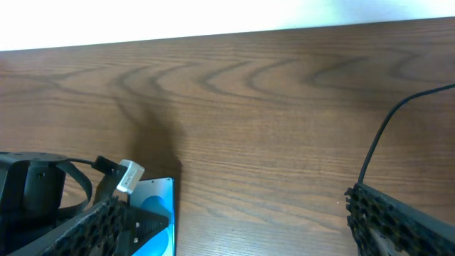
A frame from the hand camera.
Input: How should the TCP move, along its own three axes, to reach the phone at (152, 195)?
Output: left by 0.118 m, down by 0.181 m, forward by 0.216 m
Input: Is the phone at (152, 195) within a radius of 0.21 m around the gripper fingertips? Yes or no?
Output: no
